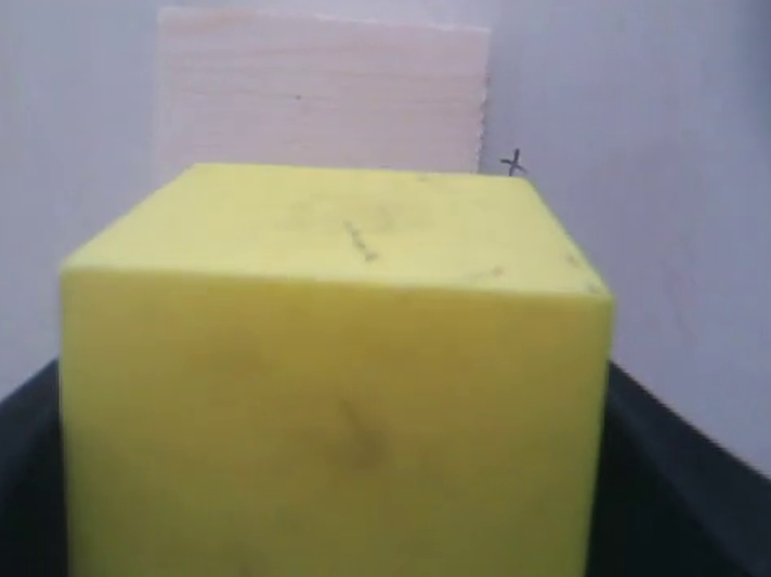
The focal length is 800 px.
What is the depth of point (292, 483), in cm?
9.1
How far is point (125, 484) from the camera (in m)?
0.093
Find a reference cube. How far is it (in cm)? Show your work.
Location: (336, 396)
Opposite edges: (63, 386), (604, 386)
Size in pixels = 604 - 63 = 541 px
Physical size: about 6.0 cm
Distance = focal length * physical size / size in pixels = 800 * 6.0 / 541 = 8.9 cm
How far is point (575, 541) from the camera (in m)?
0.090
